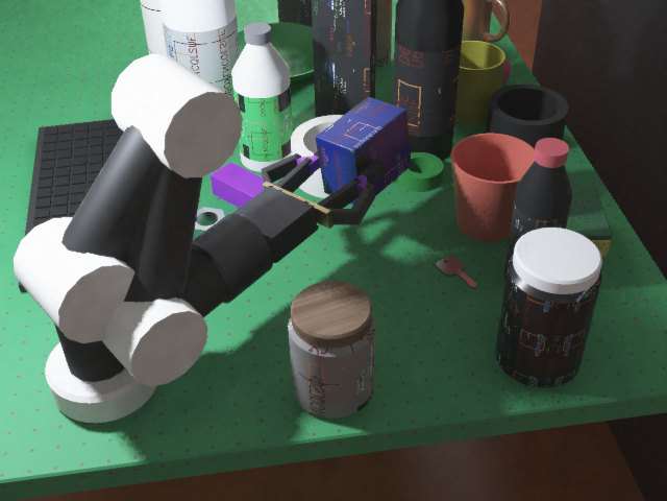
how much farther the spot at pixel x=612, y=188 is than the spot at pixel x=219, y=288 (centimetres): 74.9
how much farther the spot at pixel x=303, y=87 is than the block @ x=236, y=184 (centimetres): 21.8
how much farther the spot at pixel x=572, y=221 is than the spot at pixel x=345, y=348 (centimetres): 21.3
